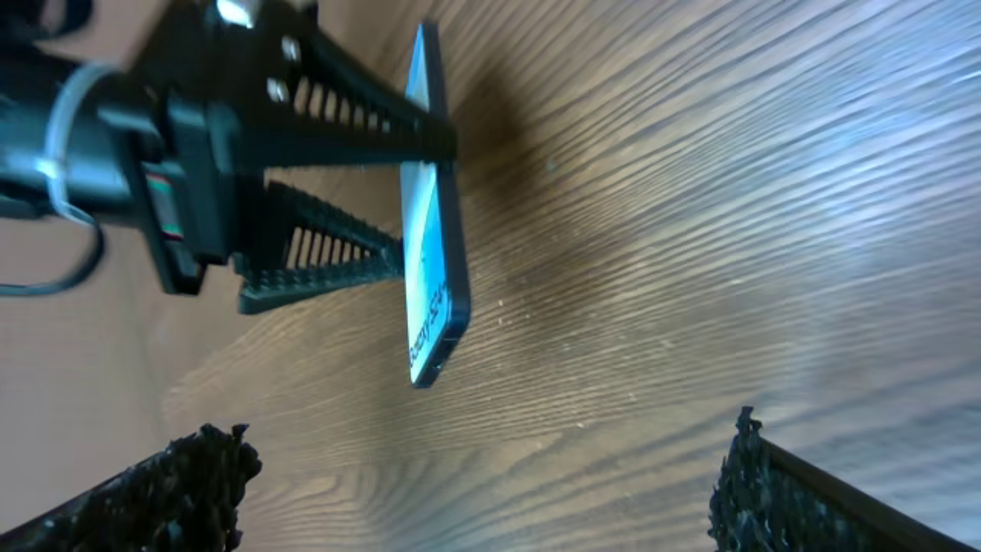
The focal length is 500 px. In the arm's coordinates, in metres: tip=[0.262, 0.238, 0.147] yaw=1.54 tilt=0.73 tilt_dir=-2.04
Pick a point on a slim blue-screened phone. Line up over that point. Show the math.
Slim blue-screened phone: at (437, 281)
Going straight down, the gripper lands at: (716, 315)
Gap right in the picture ≈ -0.067 m
Gap up in the picture ≈ 0.021 m
Picture right, in the arm's axes = (cos(yaw), sin(yaw)) = (cos(1.54), sin(1.54)) = (0.031, 1.000)
Picture up, in the arm's axes = (-sin(yaw), cos(yaw)) = (-1.000, 0.031)
Move = gap right × picture right + gap up × picture up = -0.067 × (0.031, 1.000) + 0.021 × (-1.000, 0.031) = (-0.023, -0.066) m
New position = tip + move = (0.262, 0.238) + (-0.023, -0.066) = (0.239, 0.172) m
Length of the move = √((-0.023)² + (-0.066)²) = 0.070 m
Lined up before moving (within 0.02 m)? 0.070 ≥ 0.02, so no
